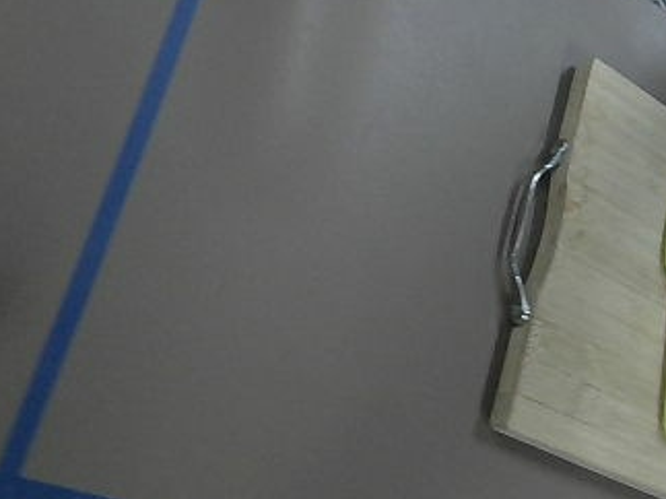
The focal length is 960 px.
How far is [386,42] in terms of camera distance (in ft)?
1.730

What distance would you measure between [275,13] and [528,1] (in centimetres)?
18.2

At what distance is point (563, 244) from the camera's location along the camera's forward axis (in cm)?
56.1

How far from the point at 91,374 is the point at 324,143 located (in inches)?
6.52

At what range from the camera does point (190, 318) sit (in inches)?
17.80

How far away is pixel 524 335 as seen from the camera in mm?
541

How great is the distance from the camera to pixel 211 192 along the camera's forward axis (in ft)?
1.521

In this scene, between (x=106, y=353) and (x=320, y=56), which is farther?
(x=320, y=56)

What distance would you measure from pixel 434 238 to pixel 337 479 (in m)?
0.140

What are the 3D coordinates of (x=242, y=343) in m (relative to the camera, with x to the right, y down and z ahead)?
(-0.043, 0.045, 0.464)

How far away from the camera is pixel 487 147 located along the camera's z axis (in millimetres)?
556

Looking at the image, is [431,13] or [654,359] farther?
[654,359]

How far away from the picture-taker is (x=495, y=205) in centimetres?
55.6

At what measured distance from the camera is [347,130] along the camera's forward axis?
1.665ft

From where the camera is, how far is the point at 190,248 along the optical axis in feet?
1.494

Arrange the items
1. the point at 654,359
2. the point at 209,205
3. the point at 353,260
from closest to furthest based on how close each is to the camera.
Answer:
the point at 209,205
the point at 353,260
the point at 654,359

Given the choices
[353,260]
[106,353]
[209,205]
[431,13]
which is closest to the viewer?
[106,353]

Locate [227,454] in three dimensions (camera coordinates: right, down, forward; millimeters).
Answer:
(-49, 95, 455)

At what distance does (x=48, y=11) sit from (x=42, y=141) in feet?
0.195

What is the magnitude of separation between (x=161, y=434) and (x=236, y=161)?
0.133 meters

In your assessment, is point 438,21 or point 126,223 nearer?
point 126,223

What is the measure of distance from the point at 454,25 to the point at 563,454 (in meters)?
0.256

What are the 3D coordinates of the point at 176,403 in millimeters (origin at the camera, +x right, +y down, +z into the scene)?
(-71, 70, 444)
